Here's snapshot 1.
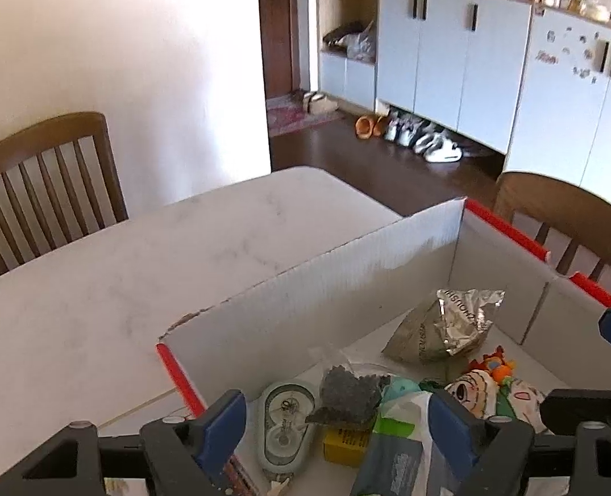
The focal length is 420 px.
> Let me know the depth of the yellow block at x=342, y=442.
263 millimetres
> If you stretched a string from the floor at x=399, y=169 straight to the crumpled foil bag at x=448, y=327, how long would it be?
2047 millimetres
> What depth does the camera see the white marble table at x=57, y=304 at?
425 millimetres
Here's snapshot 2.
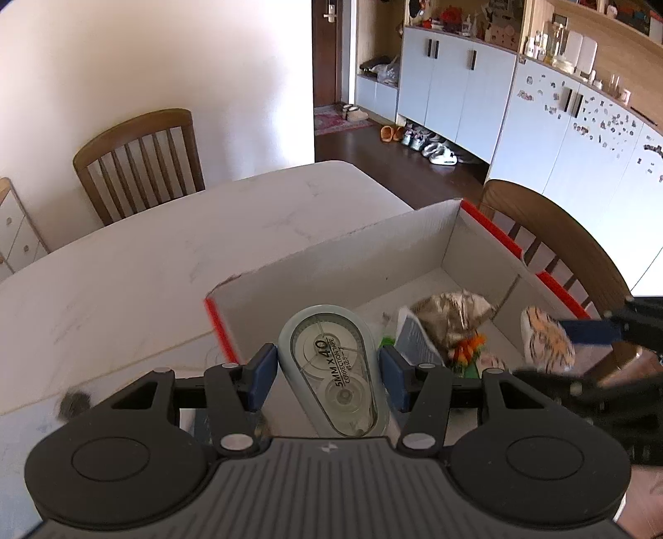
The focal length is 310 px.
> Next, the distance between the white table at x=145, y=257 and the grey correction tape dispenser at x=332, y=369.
383 millimetres
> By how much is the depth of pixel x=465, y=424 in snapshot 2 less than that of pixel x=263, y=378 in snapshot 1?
65 millimetres
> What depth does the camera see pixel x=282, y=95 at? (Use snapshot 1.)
3116 millimetres
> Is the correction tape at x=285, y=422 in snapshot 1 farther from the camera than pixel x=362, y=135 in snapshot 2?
No
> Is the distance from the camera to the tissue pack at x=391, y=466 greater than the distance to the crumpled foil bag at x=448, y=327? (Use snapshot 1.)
No
